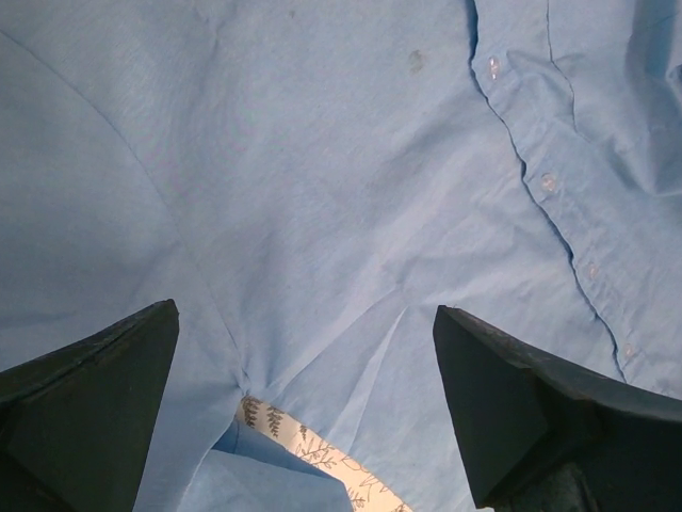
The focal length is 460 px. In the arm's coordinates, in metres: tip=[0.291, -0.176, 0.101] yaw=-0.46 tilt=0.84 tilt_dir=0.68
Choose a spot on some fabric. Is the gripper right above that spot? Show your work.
Fabric: pixel (324, 165)
Going straight down, the gripper lands at: (236, 278)
Offset right in the image: about 0.049 m
Offset up in the image: about 0.057 m
Image right, in the arm's axes = (cos(yaw), sin(yaw)) = (cos(-0.46), sin(-0.46)) = (0.896, -0.444)
Image up, in the arm's axes = (-sin(yaw), cos(yaw)) = (0.444, 0.896)
Move = offset right * image right + offset up * image up = 0.049 * (0.896, -0.444) + 0.057 * (0.444, 0.896) = (0.069, 0.029) m
Target = tip + move = (0.291, -0.176) + (0.069, 0.029) = (0.360, -0.147) m
Length of the move = sqrt(0.069^2 + 0.029^2) = 0.075 m
Lined up (within 0.02 m)? 0.075 >= 0.02, so no
